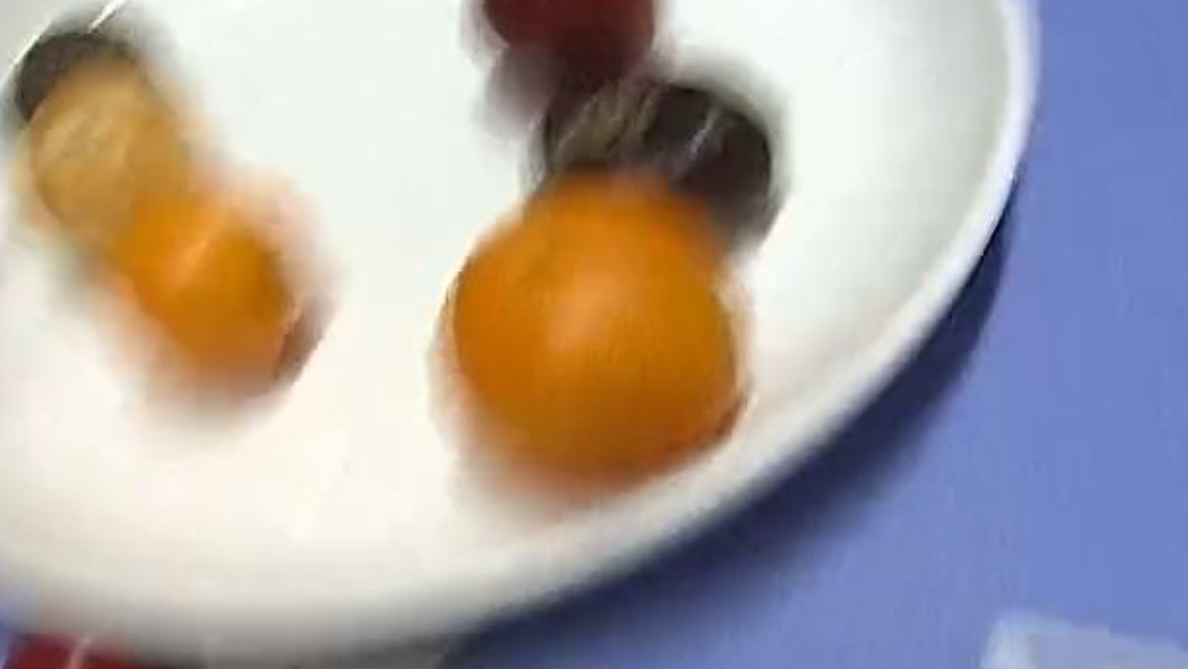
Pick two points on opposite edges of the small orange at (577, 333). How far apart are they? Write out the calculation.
Actual size ~ 4.0 cm
Opposite edges: (454, 361), (727, 301)
Apparent size = sqrt((727 - 454)**2 + (361 - 301)**2) = 280 px
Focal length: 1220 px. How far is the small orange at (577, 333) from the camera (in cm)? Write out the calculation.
Distance from the camera = focal length * actual size / apparent size = 1220 * 4.0 / 280 = 17.4 cm
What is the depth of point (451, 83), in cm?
25.7
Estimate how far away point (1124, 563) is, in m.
0.180
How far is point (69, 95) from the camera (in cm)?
22.8
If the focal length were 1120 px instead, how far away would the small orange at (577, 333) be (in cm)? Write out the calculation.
Distance from the camera = focal length * actual size / apparent size = 1120 * 4.0 / 280 = 16.0 cm
